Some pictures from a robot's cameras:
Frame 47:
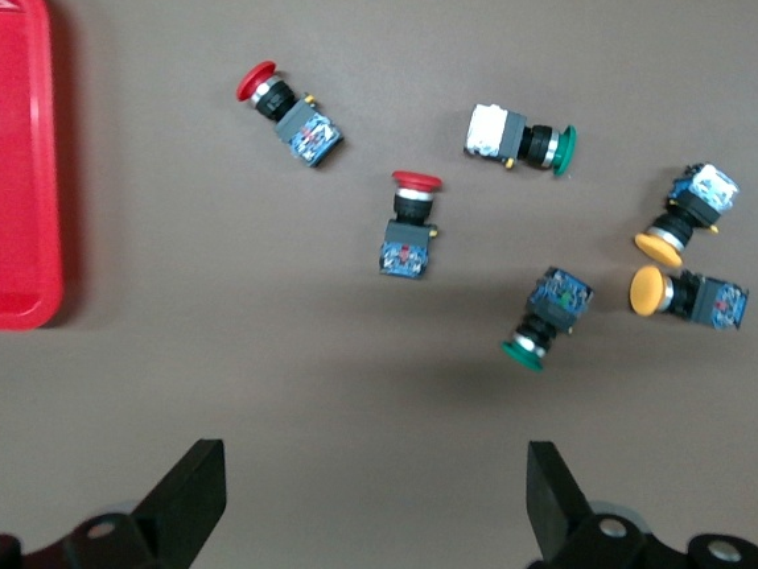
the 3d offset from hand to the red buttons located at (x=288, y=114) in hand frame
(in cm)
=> The hand-frame displacement from the fingertips to the red buttons located at (x=288, y=114) is 7.7 cm to the left, 14.7 cm up and 21.8 cm forward.
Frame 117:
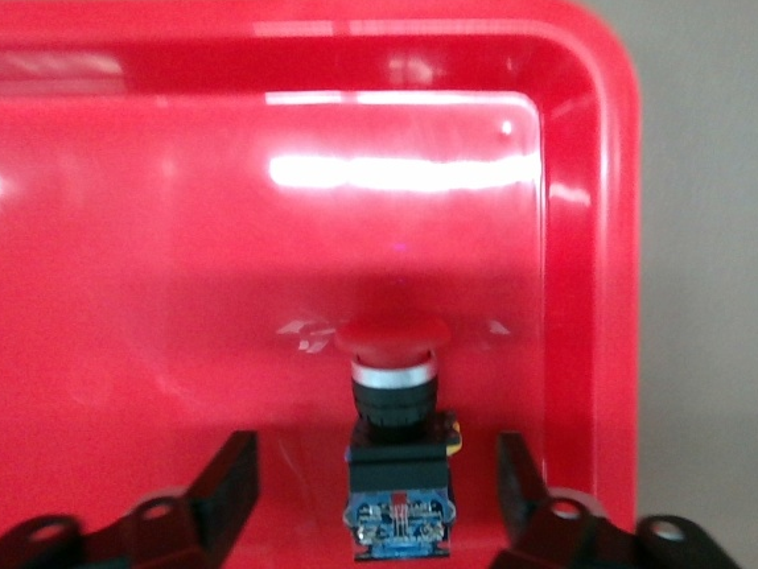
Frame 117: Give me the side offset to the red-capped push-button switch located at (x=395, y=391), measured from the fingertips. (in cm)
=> The left-right offset of the red-capped push-button switch located at (x=395, y=391) with respect to the end effector is 0.6 cm to the right.
